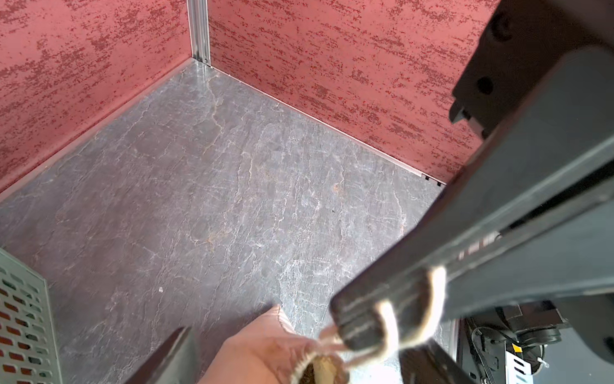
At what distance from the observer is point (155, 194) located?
47.3 cm

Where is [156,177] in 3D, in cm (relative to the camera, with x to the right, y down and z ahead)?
(-26.9, -2.4, 48.9)

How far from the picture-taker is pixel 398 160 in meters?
0.711

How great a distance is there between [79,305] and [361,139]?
63.4cm

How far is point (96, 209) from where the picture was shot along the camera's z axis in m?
0.435

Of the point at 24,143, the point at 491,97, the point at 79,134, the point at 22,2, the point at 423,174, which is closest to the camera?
the point at 491,97

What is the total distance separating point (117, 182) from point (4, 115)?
0.550 ft

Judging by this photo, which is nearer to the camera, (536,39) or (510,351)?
(536,39)

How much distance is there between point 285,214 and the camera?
513 millimetres

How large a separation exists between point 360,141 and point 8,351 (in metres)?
0.679

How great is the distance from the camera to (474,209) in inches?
2.43

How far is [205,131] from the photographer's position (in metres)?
0.570

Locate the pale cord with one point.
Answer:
(389, 329)

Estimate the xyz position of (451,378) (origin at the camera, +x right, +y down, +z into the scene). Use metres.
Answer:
(0.036, 0.043, 0.072)

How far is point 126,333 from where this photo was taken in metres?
0.363

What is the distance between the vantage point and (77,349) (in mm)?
342

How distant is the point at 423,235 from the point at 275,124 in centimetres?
59.1

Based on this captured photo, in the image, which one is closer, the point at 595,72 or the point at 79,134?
the point at 595,72
